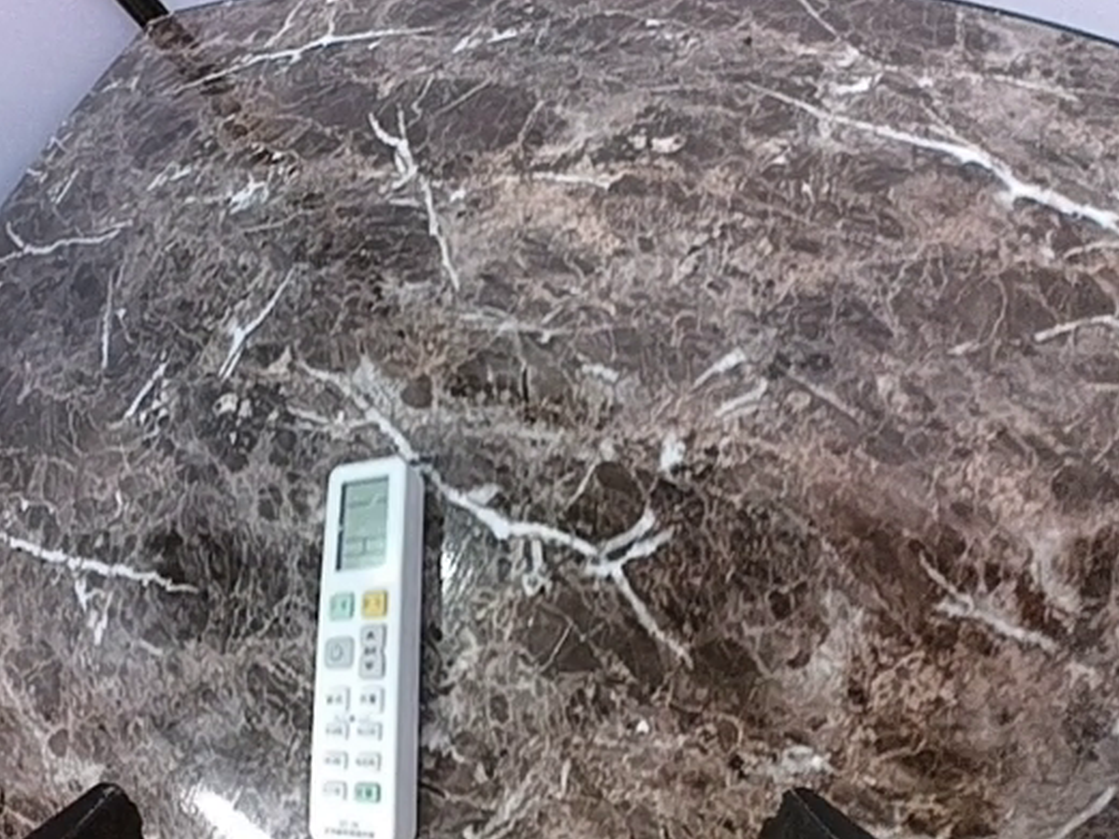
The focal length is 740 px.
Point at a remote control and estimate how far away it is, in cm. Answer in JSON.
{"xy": [366, 743], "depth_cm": 24.7}
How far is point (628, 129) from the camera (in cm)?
33.9
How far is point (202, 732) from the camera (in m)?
0.297
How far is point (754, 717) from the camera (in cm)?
21.9
